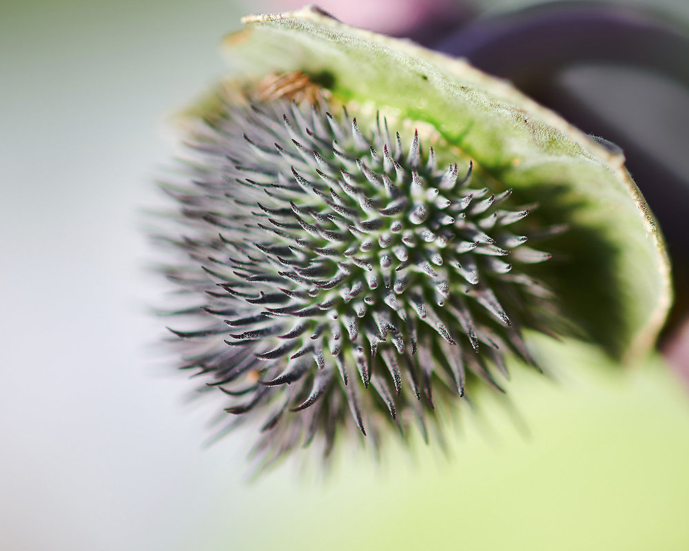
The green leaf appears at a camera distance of 0.04 meters.
